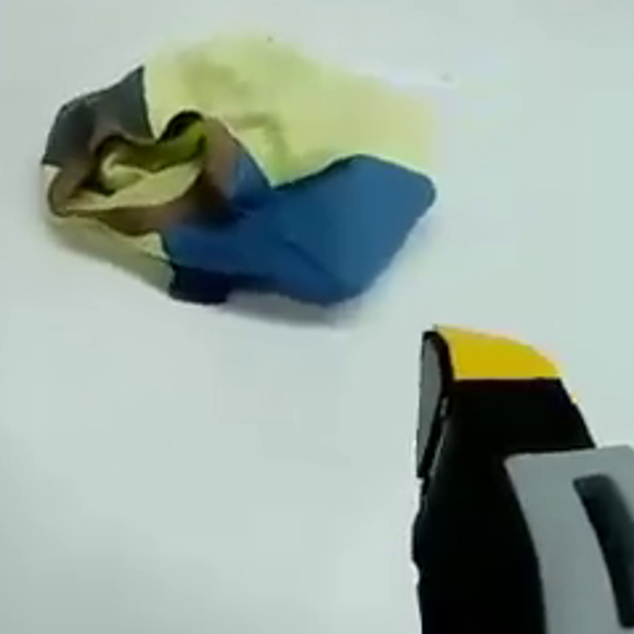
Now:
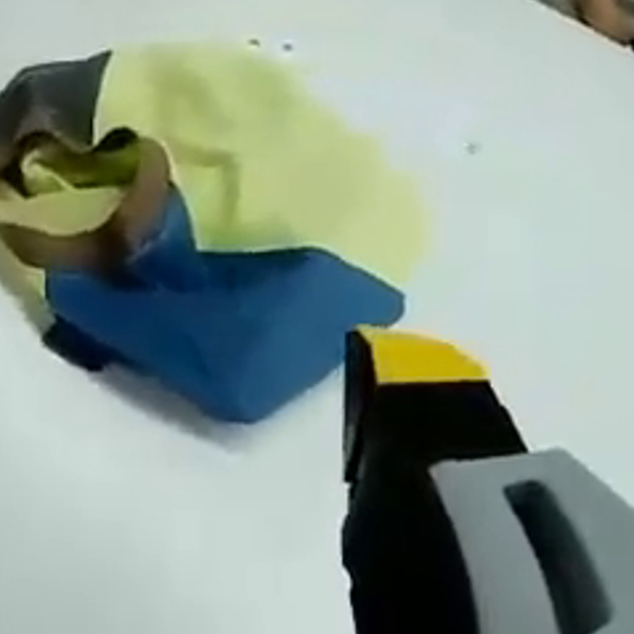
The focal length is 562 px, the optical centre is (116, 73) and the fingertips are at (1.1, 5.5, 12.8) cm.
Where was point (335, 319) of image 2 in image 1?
[391, 203]
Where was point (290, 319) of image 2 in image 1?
[359, 210]
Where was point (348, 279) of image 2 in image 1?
[389, 173]
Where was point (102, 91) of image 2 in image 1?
[147, 97]
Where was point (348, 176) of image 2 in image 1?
[365, 107]
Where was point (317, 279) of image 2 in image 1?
[366, 177]
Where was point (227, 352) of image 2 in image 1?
[324, 245]
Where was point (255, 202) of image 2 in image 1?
[301, 142]
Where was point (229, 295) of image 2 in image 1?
[310, 200]
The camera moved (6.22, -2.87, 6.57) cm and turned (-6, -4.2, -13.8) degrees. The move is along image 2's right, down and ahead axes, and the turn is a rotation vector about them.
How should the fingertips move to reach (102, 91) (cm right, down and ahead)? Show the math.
Same point in image 1: (147, 97)
Lens distortion: small
Corrected for the turn = (147, 97) rotated by (6, 4.2, 13.8) degrees = (189, 50)
Parallax in x = 189 − 102 = 87 px
Pixels from centre = 189 − 116 = 73 px
Depth = (focal length × move right − pixels from centre × move ahead) ÷ parallax = (562 × 6.22 − 73 × 6.57) ÷ 87 = (3495.64 − 479.61) ÷ 87 = 3016.03 ÷ 87 = 34.7 cm
Right of the camera = (x − centre x) × depth ÷ focal length = (102 − 116) × 34.7 ÷ 562 = -0.9 cm
Down from the camera = (y − centre y) × depth ÷ focal length = (91 − 73) × 34.7 ÷ 562 = 1.1 cm
From the fingertips = (right, down, depth) − fingertips = (-0.9, 1.1, 34.7) − (1.1, 5.5, 12.8) = (-2.0, -4.4, 21.9) cm
Between the fingers? no
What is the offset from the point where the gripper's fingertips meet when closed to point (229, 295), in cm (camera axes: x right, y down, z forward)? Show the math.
Same point in image 1: (310, 200)
Lens distortion: noticeable, but triangulation still works here
Corrected for the turn = (310, 200) rotated by (6, 4.2, 13.8) degrees = (323, 190)
Parallax in y = 190 − 295 = -105 px
Pixels from centre = 190 − 73 = 117 px
Depth = (focal length × move down − pixels from centre × move ahead) ÷ parallax = (562 × (-2.87) − 117 × 6.57) ÷ (-105) = (-1612.94 − 768.69) ÷ (-105) = -2381.63 ÷ (-105) = 22.7 cm
Right of the camera ≈ 4.9 cm
Down from the camera ≈ 9.7 cm
From the fingertips = (right, down, depth) − fingertips = (4.9, 9.7, 22.7) − (1.1, 5.5, 12.8) = (3.8, 4.2, 9.9) cm
Between the fingers? no
